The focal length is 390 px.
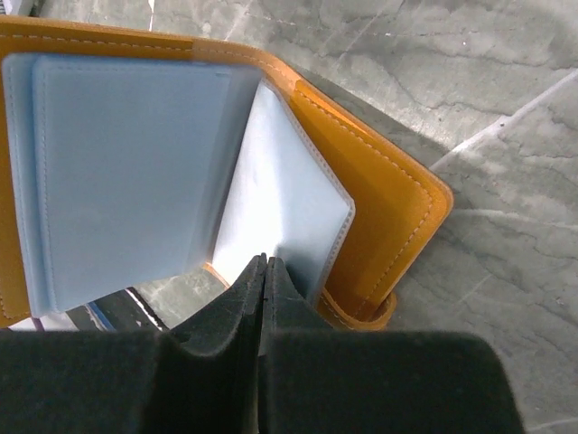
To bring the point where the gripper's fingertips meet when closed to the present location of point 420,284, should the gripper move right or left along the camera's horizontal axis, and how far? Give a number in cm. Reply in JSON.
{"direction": "right", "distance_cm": 4.8}

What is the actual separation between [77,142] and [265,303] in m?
0.066

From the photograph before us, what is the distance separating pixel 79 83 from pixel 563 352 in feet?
0.459

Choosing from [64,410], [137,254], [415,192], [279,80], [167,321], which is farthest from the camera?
[167,321]

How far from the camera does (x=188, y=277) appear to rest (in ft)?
0.674

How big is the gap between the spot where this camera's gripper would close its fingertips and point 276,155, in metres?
0.045

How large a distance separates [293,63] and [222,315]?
8.0 centimetres

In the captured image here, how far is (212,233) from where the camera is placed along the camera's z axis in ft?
0.537

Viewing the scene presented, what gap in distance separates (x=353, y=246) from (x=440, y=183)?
3.3 centimetres

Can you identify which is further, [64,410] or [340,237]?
[340,237]

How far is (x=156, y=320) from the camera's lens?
248 millimetres

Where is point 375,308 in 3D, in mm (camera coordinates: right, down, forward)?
(26, 28, 121)

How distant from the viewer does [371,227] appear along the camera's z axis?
0.113 metres

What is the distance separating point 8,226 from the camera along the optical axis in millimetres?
111

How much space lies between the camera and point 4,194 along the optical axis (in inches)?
4.13

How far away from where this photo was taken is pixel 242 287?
0.353 ft

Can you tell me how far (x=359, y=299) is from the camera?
0.123 metres

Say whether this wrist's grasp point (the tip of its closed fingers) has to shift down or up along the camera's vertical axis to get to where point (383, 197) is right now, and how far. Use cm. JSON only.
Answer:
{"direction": "up", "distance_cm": 2.3}

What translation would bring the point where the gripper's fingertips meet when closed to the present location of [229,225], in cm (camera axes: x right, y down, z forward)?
(-1.6, -1.5, 0.8)

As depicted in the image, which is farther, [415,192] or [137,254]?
[137,254]

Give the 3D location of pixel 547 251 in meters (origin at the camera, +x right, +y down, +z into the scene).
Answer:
(0.063, 0.008, 0.095)

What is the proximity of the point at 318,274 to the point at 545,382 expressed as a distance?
6.7 cm

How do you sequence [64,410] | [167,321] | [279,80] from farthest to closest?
[167,321]
[279,80]
[64,410]

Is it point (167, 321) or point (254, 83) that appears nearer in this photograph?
point (254, 83)

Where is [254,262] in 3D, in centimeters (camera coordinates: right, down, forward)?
(-1.2, 1.6, 13.4)

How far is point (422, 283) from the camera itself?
0.393 ft
